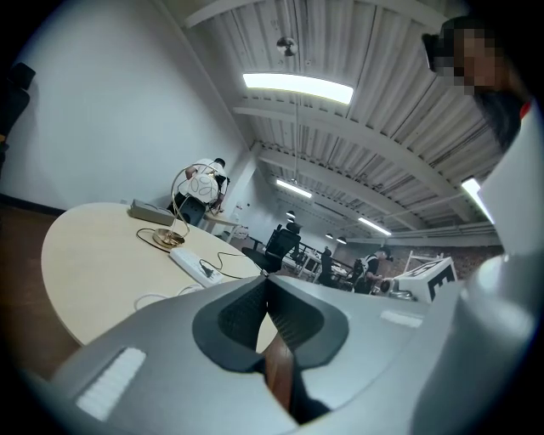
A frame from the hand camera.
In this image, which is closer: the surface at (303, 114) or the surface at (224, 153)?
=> the surface at (303, 114)
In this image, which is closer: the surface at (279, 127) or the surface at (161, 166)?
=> the surface at (161, 166)
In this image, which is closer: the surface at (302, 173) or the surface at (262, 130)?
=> the surface at (262, 130)
